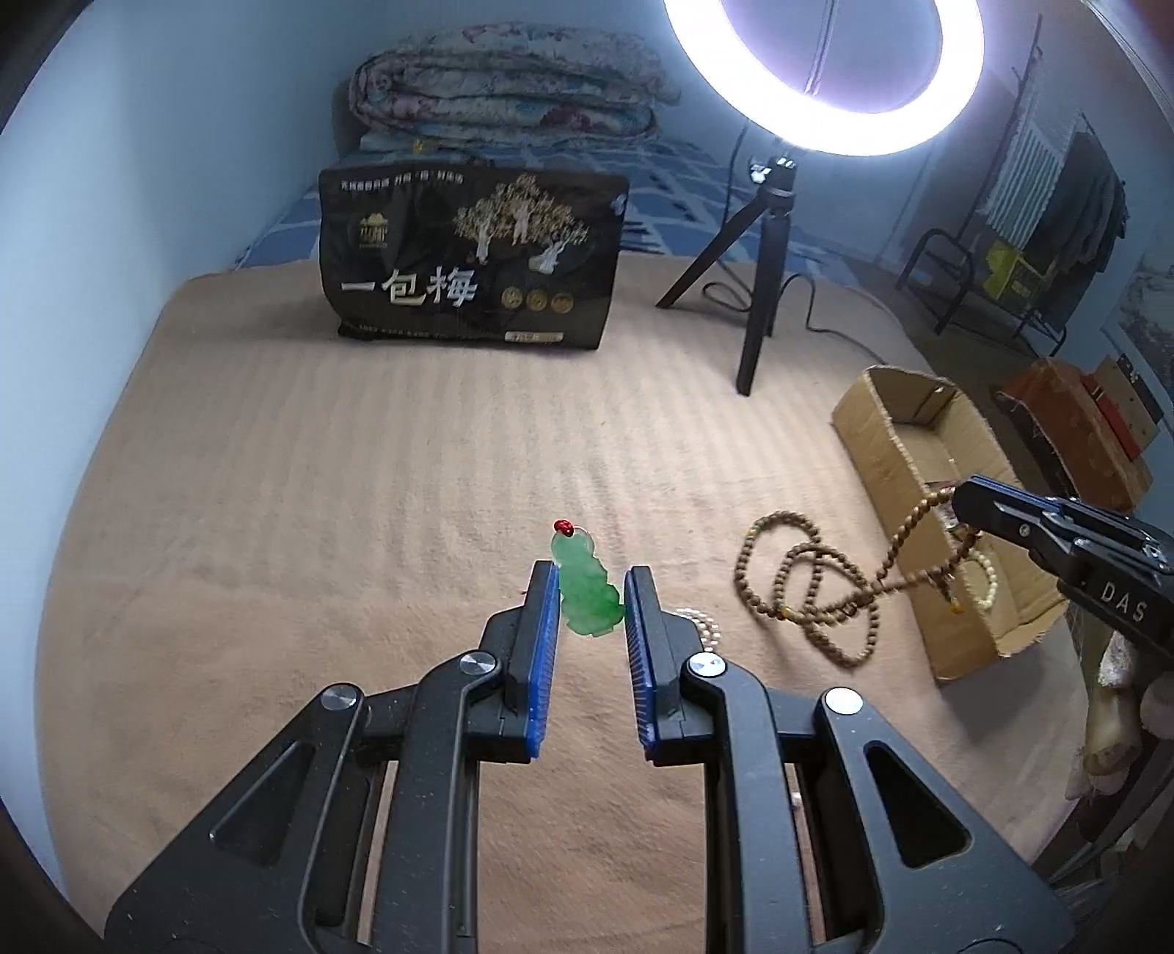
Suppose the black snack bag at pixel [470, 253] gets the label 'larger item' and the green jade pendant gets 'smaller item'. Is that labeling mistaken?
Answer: no
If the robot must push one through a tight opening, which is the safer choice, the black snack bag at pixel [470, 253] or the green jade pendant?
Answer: the green jade pendant
